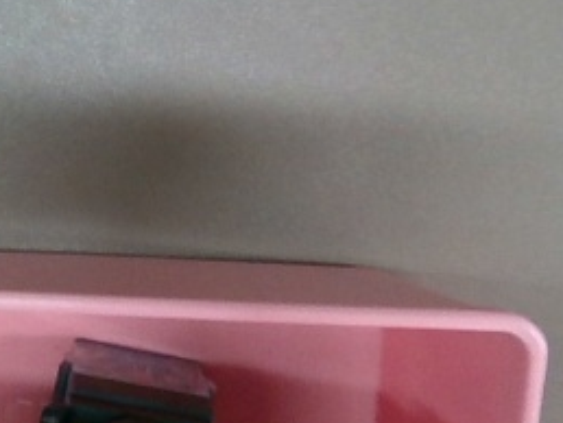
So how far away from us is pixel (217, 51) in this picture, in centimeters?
Roughly 21 cm
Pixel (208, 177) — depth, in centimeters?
Roughly 21 cm
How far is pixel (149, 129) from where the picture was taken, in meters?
Roughly 0.21 m
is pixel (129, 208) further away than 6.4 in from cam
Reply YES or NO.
YES
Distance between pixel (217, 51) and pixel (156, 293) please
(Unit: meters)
Roughly 0.08 m
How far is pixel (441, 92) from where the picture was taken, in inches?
Roughly 9 in
